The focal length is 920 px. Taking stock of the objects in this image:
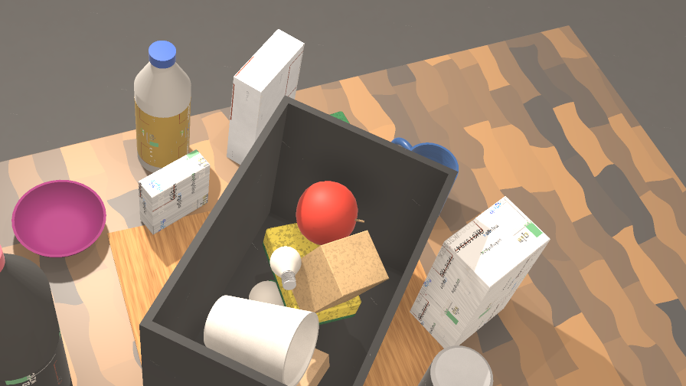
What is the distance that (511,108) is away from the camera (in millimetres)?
1312

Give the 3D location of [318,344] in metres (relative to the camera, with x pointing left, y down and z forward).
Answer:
(0.028, 0.174, 1.058)

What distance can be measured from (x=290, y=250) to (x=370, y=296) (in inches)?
8.46

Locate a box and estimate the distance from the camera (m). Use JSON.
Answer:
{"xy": [338, 273], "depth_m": 0.900}

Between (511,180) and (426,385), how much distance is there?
39.0cm

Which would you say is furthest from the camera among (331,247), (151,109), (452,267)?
(151,109)

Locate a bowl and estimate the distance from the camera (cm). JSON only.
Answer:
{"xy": [59, 218], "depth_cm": 109.7}

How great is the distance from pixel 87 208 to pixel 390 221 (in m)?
0.365

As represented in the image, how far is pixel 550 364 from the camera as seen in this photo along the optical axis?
109.7cm

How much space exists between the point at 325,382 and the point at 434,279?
17.0 cm

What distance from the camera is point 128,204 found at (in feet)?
3.696

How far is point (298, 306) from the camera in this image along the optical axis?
95.3 cm

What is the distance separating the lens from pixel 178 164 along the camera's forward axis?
1067 mm

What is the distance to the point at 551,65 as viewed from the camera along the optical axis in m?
1.372

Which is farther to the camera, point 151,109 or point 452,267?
point 151,109

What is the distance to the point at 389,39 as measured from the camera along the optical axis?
264.4 cm

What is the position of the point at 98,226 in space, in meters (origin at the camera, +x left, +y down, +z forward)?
(0.289, 0.039, 1.083)

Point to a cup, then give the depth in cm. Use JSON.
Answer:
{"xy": [263, 336], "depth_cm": 83.6}

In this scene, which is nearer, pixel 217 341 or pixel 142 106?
pixel 217 341

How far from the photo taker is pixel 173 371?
85.7 cm
